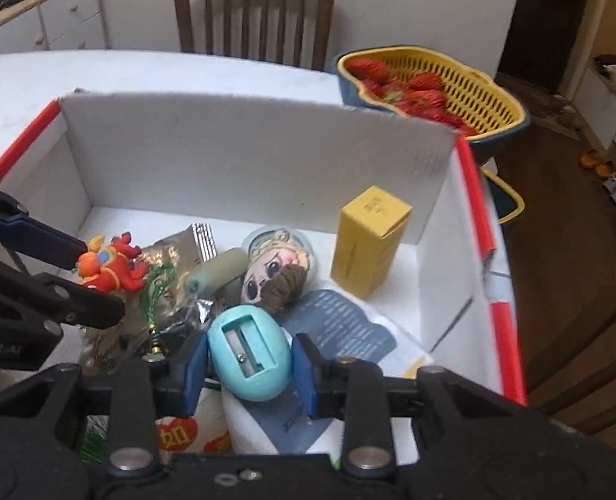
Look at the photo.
Question: At what distance from the camera does the teal egg-shaped pencil sharpener @ (250, 353) appear, in mm? Roughly is fine. Number only.
Answer: 135

Question: Which lies at the greater depth: the low shelf @ (16, 13) or the box @ (250, 148)?
Answer: low shelf

Question: Which is the far one, point (566, 196) or point (222, 347)?
Answer: point (566, 196)

Question: Calculate the distance from point (438, 232) to the teal egg-shaped pencil sharpener @ (250, 353). (Unit: mm) Roughly is fine. Number only.
Answer: 172

